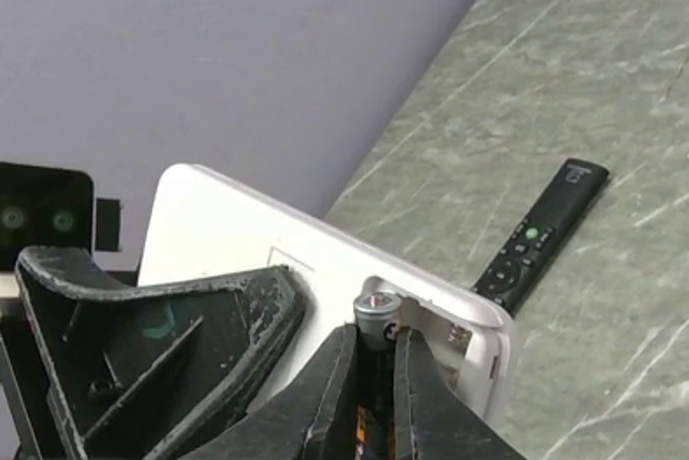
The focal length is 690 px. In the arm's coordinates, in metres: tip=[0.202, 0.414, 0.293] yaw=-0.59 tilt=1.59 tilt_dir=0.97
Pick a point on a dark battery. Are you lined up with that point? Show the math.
Dark battery: pixel (378, 401)
Spot straight below the gripper: (377, 345)
Gap right in the picture ≈ 0.001 m
Gap up in the picture ≈ -0.014 m
Picture right, in the arm's axes = (cos(yaw), sin(yaw)) = (cos(-0.59), sin(-0.59)) = (0.831, -0.556)
Picture up, in the arm's axes = (-sin(yaw), cos(yaw)) = (0.556, 0.831)
Move = gap right × picture right + gap up × picture up = 0.001 × (0.831, -0.556) + (-0.014) × (0.556, 0.831) = (-0.007, -0.012) m
Target = tip + move = (0.202, 0.414) + (-0.007, -0.012) = (0.195, 0.402) m
Distance to move = √((-0.007)² + (-0.012)²) = 0.014 m
Lined up (within 0.02 m)? 0.014 < 0.02, so yes
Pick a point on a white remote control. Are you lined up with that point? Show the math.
White remote control: pixel (249, 233)
Spot straight below the gripper: (377, 345)
Gap right in the picture ≈ -0.038 m
Gap up in the picture ≈ 0.044 m
Picture right, in the arm's axes = (cos(yaw), sin(yaw)) = (cos(-0.59), sin(-0.59)) = (0.831, -0.556)
Picture up, in the arm's axes = (-sin(yaw), cos(yaw)) = (0.556, 0.831)
Move = gap right × picture right + gap up × picture up = -0.038 × (0.831, -0.556) + 0.044 × (0.556, 0.831) = (-0.007, 0.058) m
Target = tip + move = (0.202, 0.414) + (-0.007, 0.058) = (0.195, 0.472) m
Distance to move = √((-0.007)² + 0.058²) = 0.058 m
Lined up (within 0.02 m)? 0.058 ≥ 0.02, so no
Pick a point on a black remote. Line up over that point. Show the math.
Black remote: pixel (542, 233)
Spot straight below the gripper: (377, 345)
Gap right in the picture ≈ -0.043 m (as if seen from straight overhead; perspective puts the point's pixel right of the landing spot)
Gap up in the picture ≈ 0.265 m
Picture right, in the arm's axes = (cos(yaw), sin(yaw)) = (cos(-0.59), sin(-0.59)) = (0.831, -0.556)
Picture up, in the arm's axes = (-sin(yaw), cos(yaw)) = (0.556, 0.831)
Move = gap right × picture right + gap up × picture up = -0.043 × (0.831, -0.556) + 0.265 × (0.556, 0.831) = (0.112, 0.244) m
Target = tip + move = (0.202, 0.414) + (0.112, 0.244) = (0.314, 0.658) m
Distance to move = √(0.112² + 0.244²) = 0.268 m
Lined up already (within 0.02 m)? 0.268 ≥ 0.02, so no
